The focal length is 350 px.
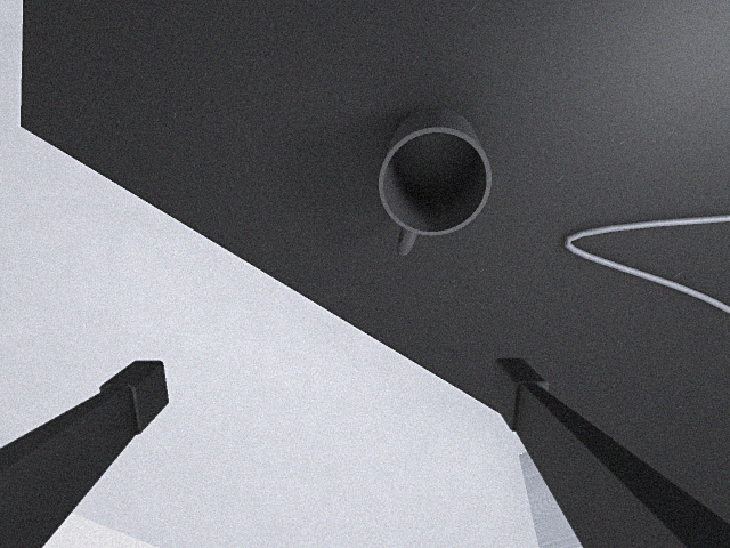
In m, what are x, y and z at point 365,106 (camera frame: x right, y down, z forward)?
(0.000, -0.136, 0.283)

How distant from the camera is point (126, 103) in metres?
0.312

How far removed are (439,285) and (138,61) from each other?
0.337m

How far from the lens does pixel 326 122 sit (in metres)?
0.295

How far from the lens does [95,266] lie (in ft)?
4.701

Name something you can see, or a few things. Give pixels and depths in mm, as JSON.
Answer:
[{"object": "mug", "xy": [434, 176], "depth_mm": 301}]

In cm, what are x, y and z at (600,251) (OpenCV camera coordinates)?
(21.6, -2.0, 32.0)

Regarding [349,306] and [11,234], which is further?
[11,234]

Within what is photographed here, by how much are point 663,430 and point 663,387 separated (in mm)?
83

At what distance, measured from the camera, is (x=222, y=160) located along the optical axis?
0.327 metres

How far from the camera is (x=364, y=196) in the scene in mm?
326

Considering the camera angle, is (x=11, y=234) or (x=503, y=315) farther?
(x=11, y=234)

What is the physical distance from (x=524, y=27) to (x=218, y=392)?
193.4 cm

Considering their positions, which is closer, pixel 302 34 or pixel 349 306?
pixel 302 34

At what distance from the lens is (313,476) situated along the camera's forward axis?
2124 mm

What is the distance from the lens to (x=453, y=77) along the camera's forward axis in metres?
0.263

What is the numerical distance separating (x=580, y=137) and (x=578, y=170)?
2.7 cm

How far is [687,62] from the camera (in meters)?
0.237
